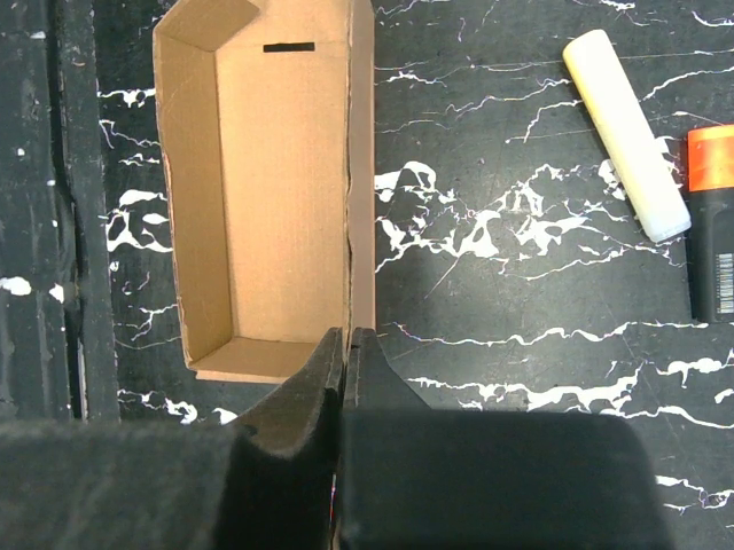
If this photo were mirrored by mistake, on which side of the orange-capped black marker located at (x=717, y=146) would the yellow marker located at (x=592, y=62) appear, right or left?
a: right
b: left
a
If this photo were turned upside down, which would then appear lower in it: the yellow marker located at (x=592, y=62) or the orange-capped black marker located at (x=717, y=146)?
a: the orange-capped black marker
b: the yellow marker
b
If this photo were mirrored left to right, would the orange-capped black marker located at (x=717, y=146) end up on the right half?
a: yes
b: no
b
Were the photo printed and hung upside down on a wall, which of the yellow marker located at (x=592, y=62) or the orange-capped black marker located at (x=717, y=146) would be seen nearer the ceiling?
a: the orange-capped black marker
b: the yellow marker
a
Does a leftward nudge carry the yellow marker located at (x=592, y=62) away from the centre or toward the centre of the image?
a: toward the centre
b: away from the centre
a
